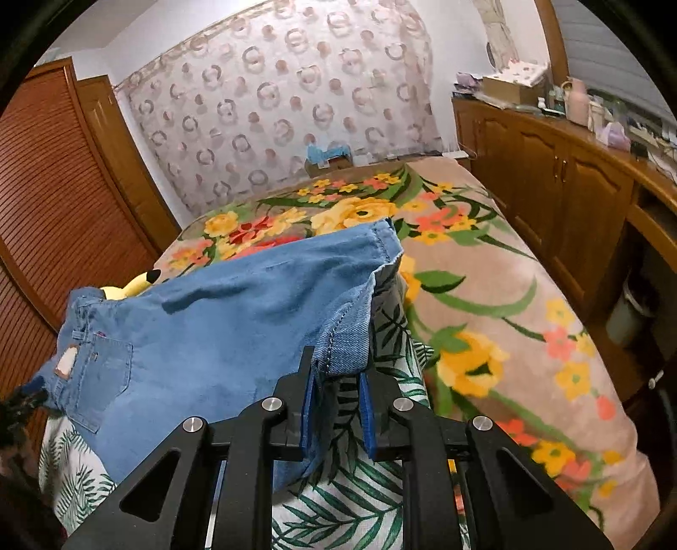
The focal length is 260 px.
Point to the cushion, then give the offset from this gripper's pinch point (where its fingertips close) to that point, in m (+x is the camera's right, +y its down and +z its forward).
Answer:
[347, 499], offset (0.005, 0.085, -0.014)

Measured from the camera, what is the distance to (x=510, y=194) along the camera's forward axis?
1.150 m

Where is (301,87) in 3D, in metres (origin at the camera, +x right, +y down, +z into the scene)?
(-0.236, -1.333, 1.351)

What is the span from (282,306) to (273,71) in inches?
71.39

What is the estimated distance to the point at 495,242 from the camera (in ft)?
1.896

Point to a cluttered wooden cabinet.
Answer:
(563, 169)

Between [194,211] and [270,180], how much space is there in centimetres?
73.7

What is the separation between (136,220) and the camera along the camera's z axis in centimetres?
100.2

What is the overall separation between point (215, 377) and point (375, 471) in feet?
0.476

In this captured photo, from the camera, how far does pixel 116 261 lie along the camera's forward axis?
0.856 metres

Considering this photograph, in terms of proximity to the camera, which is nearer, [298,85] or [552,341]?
[552,341]

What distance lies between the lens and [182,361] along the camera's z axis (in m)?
0.214

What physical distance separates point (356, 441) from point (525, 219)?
141.2 cm

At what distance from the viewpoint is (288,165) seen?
5.682 feet

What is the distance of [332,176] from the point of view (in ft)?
3.850

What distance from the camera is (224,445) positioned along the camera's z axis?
0.201 ft

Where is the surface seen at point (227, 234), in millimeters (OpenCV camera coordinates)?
(-475, -240, 1061)

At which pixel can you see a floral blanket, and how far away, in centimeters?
(487, 271), 52.0 centimeters

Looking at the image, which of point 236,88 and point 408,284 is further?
point 236,88

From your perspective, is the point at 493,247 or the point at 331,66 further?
the point at 331,66
